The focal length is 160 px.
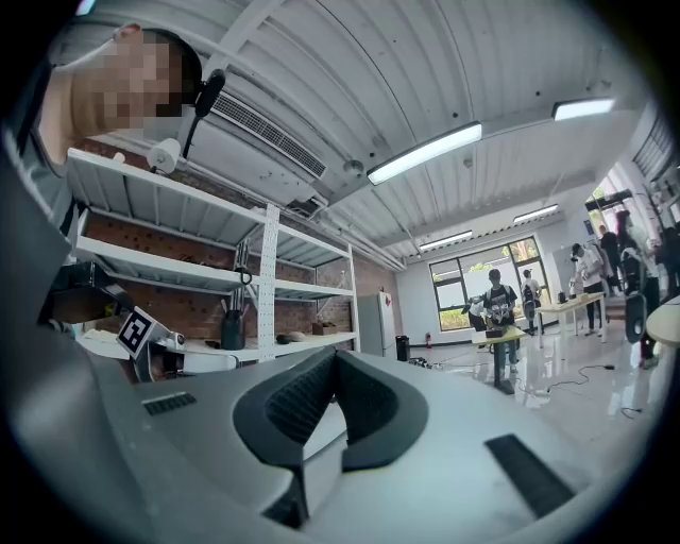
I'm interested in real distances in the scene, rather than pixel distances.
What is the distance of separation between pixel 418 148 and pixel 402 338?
3768mm

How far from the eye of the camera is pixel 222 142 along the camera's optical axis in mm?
985

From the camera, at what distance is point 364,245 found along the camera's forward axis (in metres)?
3.181

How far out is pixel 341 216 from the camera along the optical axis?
2.795 metres

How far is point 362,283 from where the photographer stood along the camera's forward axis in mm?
3343

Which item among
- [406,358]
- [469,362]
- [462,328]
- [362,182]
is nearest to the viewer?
[362,182]

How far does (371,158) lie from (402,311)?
15.103ft

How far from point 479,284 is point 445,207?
299.8 cm

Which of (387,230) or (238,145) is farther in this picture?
(387,230)

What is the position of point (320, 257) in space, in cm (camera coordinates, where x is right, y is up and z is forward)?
(-18.2, 14.0, 183.6)

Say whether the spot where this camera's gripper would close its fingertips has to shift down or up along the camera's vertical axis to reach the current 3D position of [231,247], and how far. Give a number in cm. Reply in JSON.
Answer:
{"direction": "up", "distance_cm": 26.4}

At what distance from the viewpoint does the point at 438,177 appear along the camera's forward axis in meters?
1.930

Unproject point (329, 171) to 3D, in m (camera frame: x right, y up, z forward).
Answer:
(-0.079, 1.245, 1.852)

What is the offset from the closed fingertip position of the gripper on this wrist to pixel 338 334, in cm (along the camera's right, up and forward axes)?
(2.8, -55.2, 134.3)

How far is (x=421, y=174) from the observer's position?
189.6cm

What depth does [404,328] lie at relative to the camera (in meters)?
4.789

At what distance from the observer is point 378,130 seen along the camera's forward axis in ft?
4.319

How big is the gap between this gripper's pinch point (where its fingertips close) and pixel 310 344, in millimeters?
1070

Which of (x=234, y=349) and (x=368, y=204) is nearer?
(x=234, y=349)

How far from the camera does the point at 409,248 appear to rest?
4434 millimetres

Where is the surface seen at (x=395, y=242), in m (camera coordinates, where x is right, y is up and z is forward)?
(1.364, 0.620, 3.528)

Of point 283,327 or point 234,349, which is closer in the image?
point 234,349

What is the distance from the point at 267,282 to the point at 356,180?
1.770 meters

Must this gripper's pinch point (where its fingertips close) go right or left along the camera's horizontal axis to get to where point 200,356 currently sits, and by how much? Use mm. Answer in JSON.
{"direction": "left", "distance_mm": 181}

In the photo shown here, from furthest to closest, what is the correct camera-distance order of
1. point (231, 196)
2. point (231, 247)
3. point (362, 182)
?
point (362, 182), point (231, 196), point (231, 247)

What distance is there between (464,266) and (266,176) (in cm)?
554.4

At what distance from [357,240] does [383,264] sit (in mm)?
1669
